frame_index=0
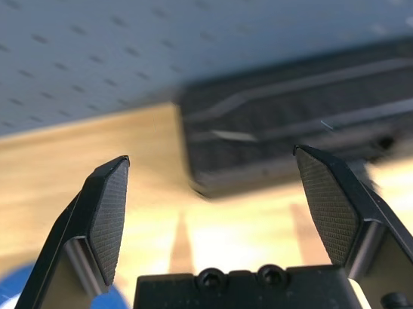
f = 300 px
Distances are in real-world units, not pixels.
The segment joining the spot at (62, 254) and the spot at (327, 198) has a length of 8.4 cm.
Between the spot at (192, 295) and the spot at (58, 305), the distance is 3.3 cm.
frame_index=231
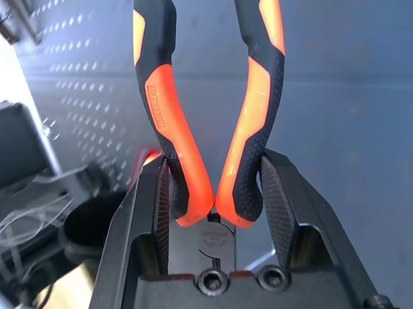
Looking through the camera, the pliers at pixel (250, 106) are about 10.5 cm away.
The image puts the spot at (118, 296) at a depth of 6.4 cm.
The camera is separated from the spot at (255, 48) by 10.1 cm.
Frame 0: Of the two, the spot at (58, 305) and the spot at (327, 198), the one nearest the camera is the spot at (58, 305).
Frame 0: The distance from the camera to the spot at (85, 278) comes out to 8.0 cm.
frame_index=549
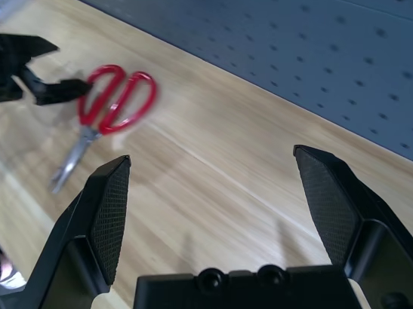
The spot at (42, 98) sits 33.0 cm from the camera.
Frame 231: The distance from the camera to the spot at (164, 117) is 10.7 cm.
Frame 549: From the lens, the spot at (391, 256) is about 7.7 cm away.
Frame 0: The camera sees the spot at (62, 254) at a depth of 7.2 cm.
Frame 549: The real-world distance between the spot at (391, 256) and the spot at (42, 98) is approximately 35.6 cm.
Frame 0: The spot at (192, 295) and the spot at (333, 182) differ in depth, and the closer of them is the spot at (192, 295).
